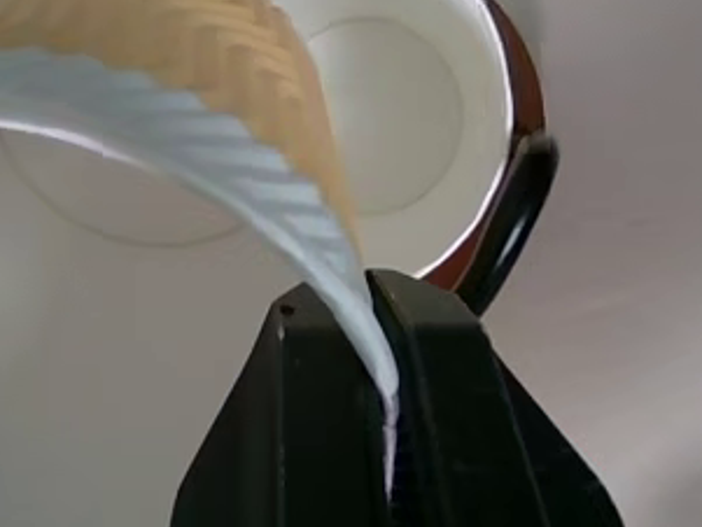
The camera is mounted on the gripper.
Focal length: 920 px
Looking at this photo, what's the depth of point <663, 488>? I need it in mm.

That's 290 millimeters.

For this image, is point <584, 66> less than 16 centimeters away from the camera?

Nope

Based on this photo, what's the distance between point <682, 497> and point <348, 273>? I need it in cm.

Estimated: 24.7 centimeters.

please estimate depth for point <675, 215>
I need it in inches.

Its depth is about 10.8 inches.

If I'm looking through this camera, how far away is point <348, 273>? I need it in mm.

Estimated at 75 millimeters.

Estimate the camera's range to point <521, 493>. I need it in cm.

Approximately 6.5 centimeters.

